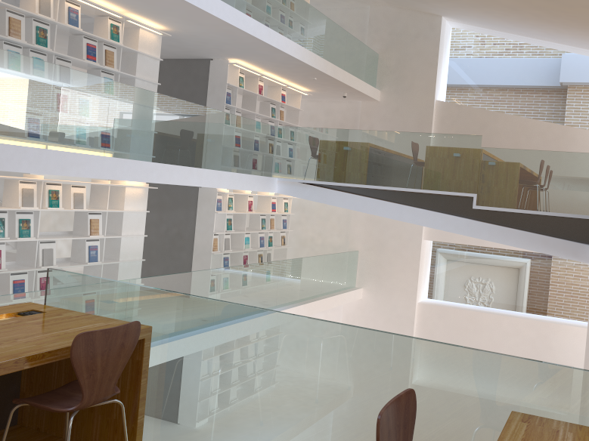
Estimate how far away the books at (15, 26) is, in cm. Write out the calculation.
Edges: (15, 17), (14, 38)
True span ≈ 20.9 cm
Apparent span = √((15 − 14)² + (38 − 17)²) = 21 px
Focal length ≈ 670 px
Depth = focal length × true span / apparent span = 670 × 20.9 / 21 = 666.8 cm
